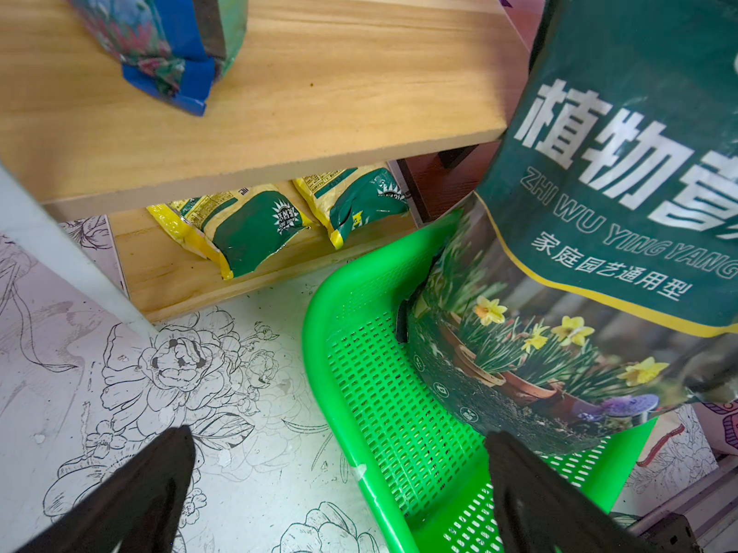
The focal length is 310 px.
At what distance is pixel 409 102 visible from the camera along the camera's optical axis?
0.15m

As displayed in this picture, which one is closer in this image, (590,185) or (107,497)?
(107,497)

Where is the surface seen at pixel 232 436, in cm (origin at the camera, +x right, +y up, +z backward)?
(-11.7, -12.7, -25.5)

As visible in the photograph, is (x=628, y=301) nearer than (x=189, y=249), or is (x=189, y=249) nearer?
(x=628, y=301)

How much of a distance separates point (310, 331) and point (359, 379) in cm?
12.1

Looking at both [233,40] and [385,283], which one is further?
[385,283]

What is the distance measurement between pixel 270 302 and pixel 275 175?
0.674 feet

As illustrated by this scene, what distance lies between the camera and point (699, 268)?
0.512 feet

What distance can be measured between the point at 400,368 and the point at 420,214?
19.6cm

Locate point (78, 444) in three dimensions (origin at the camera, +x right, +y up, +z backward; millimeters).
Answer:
(-213, -115, -209)

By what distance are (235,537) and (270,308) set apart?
0.571 feet

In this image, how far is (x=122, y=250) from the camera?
226mm

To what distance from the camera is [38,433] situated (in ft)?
0.66

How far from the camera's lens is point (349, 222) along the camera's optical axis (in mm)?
295

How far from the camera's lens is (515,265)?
0.657 ft

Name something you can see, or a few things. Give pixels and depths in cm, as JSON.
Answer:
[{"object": "blue-edged fertilizer bag", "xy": [169, 43], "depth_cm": 8.9}, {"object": "shelf", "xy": [293, 96], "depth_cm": 12.5}, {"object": "large dark green fertilizer bag", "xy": [629, 191], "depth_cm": 15.1}, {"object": "green tray", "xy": [318, 344], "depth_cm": 21.4}]

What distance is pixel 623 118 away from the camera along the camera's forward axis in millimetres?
143

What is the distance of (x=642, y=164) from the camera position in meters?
0.15
